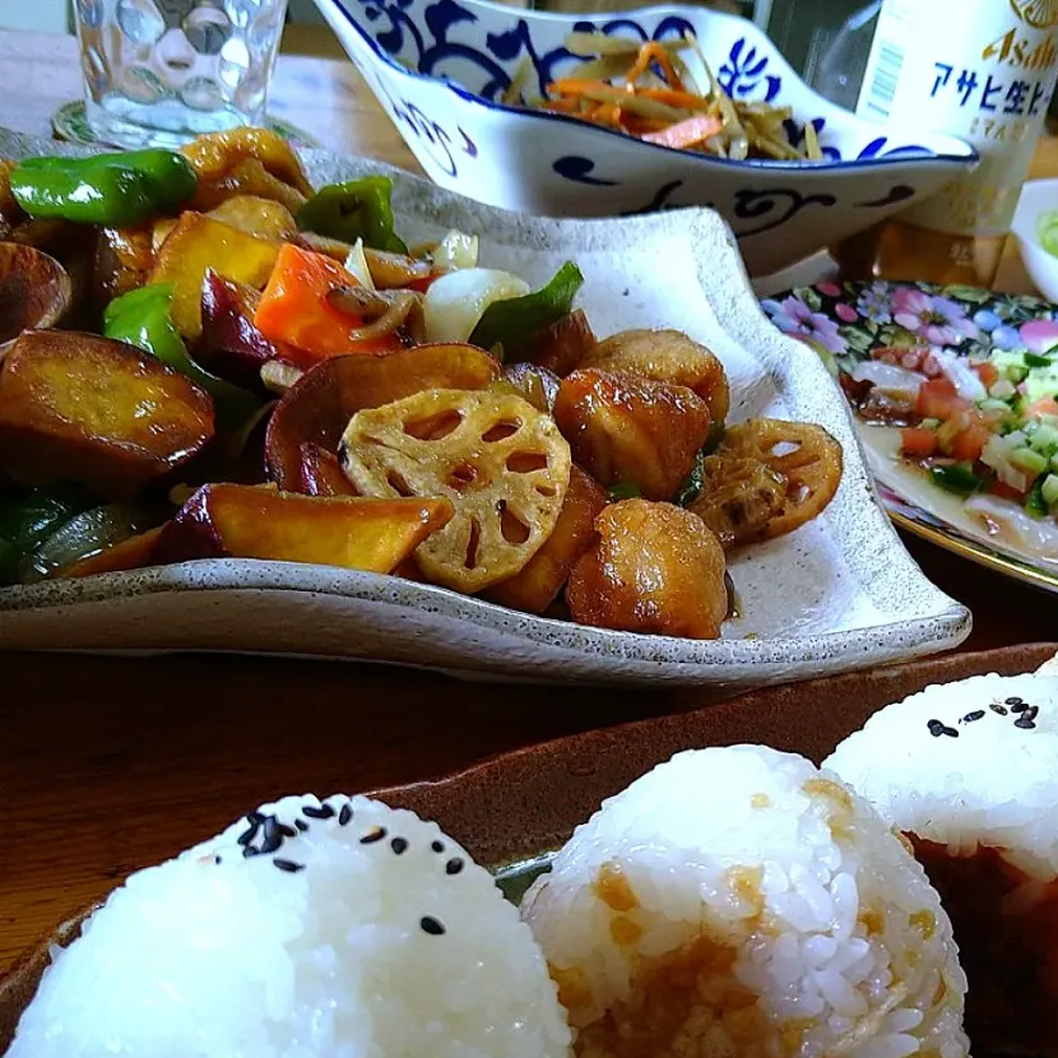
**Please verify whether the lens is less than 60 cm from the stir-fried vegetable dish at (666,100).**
no

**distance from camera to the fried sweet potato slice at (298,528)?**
40.8 cm

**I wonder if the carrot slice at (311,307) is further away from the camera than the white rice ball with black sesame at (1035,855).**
yes

